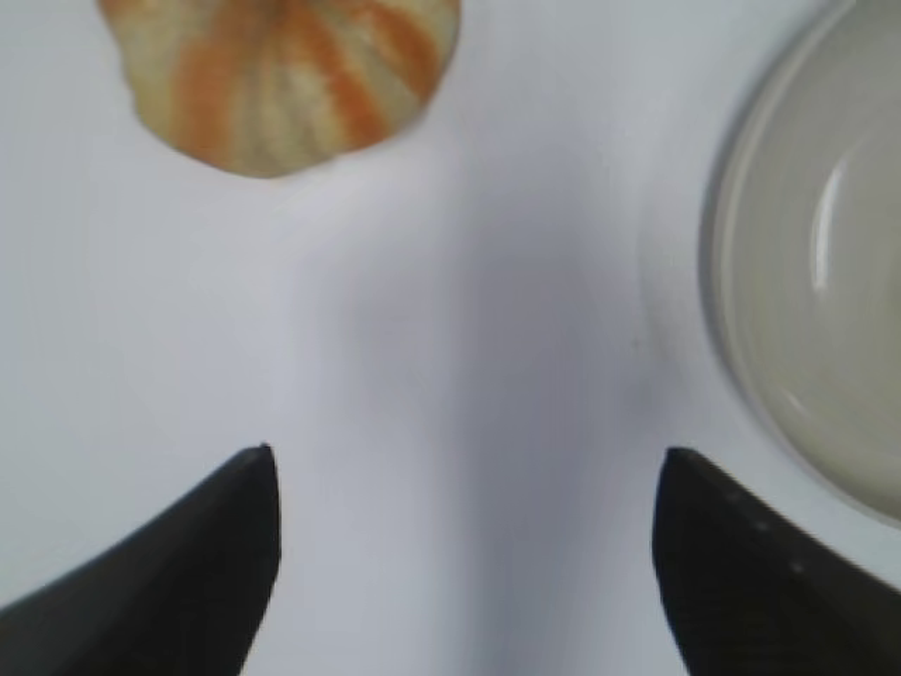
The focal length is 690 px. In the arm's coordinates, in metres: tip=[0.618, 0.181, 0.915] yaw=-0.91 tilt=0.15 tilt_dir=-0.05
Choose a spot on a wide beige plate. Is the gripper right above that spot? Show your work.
Wide beige plate: pixel (808, 214)
Spot straight below the gripper: (423, 321)
Gap right in the picture ≈ 0.134 m
Gap up in the picture ≈ 0.035 m
Picture right, in the arm's axes = (cos(yaw), sin(yaw)) = (cos(-0.91), sin(-0.91)) = (0.614, -0.790)
Picture up, in the arm's axes = (-sin(yaw), cos(yaw)) = (0.790, 0.614)
Move = gap right · picture right + gap up · picture up = 0.134 · (0.614, -0.790) + 0.035 · (0.790, 0.614) = (0.110, -0.084) m
Target = tip + move = (0.618, 0.181) + (0.110, -0.084) = (0.728, 0.097) m
Distance to move = √(0.110² + (-0.084)²) = 0.138 m
Lined up (within 0.02 m)? 0.138 ≥ 0.02, so no
